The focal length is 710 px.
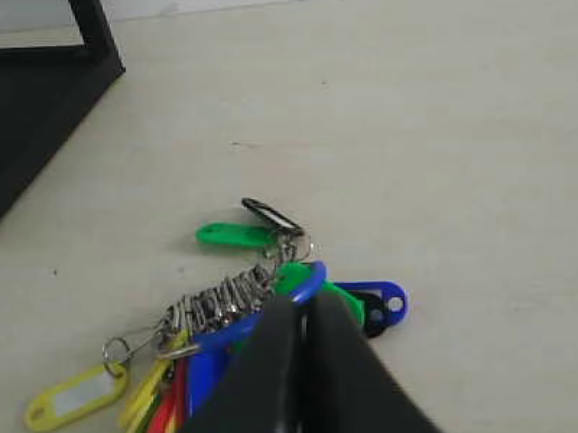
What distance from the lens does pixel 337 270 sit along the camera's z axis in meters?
0.384

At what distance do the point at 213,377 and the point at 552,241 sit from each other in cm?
18.8

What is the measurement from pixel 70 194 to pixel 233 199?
118mm

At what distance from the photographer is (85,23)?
575 millimetres

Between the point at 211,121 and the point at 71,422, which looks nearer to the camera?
the point at 71,422

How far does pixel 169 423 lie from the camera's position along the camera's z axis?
0.308 m

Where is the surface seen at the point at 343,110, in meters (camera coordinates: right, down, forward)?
(0.039, -0.076, 0.506)

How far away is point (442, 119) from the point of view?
47.6 cm

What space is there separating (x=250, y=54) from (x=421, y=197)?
0.247 meters

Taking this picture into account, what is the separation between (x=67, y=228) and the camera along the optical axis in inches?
17.89

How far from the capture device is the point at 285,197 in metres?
0.441

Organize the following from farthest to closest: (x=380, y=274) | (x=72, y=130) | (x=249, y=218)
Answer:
1. (x=72, y=130)
2. (x=249, y=218)
3. (x=380, y=274)

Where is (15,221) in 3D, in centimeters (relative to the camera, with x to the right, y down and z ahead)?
(-17.7, 0.3, 47.0)

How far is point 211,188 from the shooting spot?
1.510 feet

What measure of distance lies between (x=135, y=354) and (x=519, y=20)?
40.0 centimetres

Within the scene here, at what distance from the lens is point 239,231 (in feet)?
1.364

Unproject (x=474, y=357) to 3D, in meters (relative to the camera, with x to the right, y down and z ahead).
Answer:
(0.084, 0.063, 0.327)

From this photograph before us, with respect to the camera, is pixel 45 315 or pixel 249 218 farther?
pixel 249 218

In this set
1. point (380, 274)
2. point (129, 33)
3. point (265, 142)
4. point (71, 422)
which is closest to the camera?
point (71, 422)

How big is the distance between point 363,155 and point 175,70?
219 millimetres

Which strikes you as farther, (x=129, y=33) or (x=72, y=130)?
(x=129, y=33)

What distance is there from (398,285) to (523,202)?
9.2 cm

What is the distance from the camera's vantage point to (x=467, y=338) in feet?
1.101
